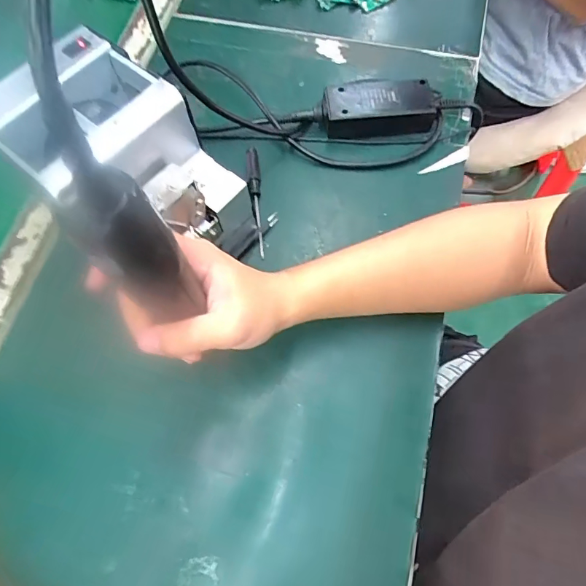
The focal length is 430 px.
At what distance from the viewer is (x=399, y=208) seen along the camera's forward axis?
451 millimetres

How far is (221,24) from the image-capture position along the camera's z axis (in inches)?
22.05

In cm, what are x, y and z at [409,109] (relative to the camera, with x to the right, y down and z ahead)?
(12.5, -19.6, 46.0)

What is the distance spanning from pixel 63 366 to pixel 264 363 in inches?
7.24

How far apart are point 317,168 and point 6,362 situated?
1.180ft

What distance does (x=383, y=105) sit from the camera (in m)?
0.460

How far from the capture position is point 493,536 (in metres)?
0.271

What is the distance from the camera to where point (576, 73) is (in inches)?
29.02

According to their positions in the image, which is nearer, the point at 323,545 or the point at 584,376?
the point at 584,376

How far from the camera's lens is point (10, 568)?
12.84 inches

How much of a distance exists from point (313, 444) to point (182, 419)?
0.374 feet

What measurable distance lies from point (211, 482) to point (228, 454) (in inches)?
1.01

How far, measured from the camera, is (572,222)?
325 millimetres

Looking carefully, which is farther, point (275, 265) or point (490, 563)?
point (275, 265)

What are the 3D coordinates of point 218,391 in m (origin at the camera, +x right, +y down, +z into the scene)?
(-0.065, 0.086, 0.375)

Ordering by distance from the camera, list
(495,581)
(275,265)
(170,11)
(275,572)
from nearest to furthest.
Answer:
(495,581) < (275,572) < (275,265) < (170,11)

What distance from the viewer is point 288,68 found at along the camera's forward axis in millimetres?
537

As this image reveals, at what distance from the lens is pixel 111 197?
6.87 inches

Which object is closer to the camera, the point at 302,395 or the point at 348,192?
the point at 302,395

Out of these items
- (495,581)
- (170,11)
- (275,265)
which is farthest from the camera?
(170,11)

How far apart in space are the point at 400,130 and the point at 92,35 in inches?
12.19

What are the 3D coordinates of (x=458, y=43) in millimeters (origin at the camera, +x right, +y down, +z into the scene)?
(206, -310, 536)

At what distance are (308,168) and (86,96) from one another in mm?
220
